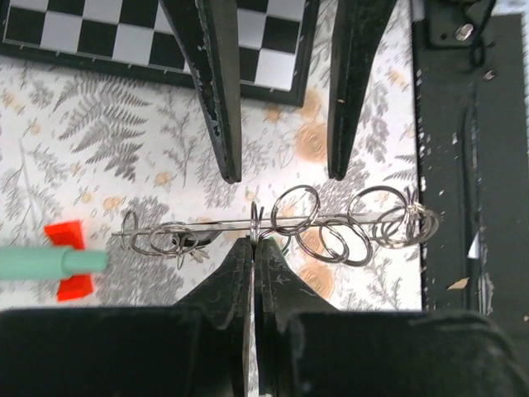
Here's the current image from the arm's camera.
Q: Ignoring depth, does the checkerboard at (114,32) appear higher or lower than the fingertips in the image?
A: higher
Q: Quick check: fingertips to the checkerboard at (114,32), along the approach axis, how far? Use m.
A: around 0.271 metres
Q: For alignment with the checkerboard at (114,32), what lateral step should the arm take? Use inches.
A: 5.7 inches left
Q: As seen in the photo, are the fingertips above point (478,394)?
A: yes
